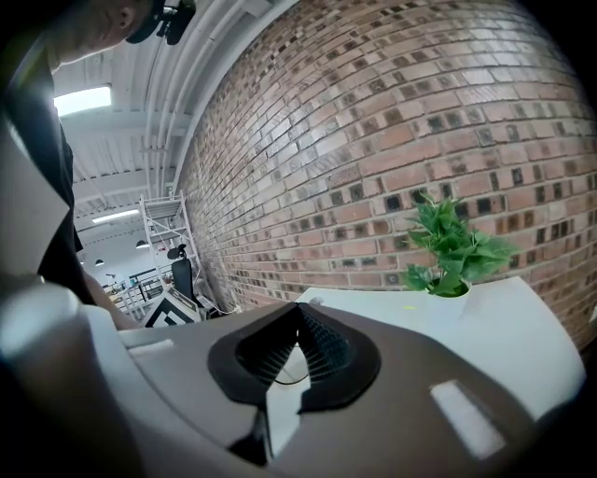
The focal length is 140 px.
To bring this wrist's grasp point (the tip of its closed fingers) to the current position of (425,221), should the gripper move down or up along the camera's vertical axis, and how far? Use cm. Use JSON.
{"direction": "up", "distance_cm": 8.4}

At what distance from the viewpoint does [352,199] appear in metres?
0.431

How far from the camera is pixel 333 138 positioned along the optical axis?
1.347 ft

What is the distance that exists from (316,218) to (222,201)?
0.792 metres

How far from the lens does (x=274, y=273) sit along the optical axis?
76.8 cm

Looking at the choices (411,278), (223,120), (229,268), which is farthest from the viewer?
(229,268)

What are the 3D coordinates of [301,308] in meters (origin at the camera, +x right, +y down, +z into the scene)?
(0.002, 0.054, 0.097)

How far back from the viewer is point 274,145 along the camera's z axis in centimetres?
55.8

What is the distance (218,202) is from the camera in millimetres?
1002

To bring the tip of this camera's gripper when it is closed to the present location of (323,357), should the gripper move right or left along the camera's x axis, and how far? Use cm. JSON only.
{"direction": "right", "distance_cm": 2.2}

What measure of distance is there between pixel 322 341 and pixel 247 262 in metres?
0.939

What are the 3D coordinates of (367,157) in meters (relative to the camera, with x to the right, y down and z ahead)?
(0.203, -0.235, 0.369)

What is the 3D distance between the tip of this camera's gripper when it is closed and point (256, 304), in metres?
1.109

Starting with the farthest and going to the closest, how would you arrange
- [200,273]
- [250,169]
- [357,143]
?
[200,273] > [250,169] > [357,143]

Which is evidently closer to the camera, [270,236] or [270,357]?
[270,357]

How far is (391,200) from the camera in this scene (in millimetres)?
362

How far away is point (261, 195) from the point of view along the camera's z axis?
680 mm

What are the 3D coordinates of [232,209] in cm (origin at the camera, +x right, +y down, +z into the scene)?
(-44.9, -17.4, 88.7)

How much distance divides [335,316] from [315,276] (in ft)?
1.750

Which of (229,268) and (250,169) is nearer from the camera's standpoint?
(250,169)

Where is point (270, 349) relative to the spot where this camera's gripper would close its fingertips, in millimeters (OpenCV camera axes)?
(-11, 21, -31)

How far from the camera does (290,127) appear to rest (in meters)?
0.490

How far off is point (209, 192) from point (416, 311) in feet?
4.857

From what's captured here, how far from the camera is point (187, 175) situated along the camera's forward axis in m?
1.502

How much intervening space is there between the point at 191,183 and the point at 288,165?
1.550 meters

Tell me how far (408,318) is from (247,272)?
37.42 inches
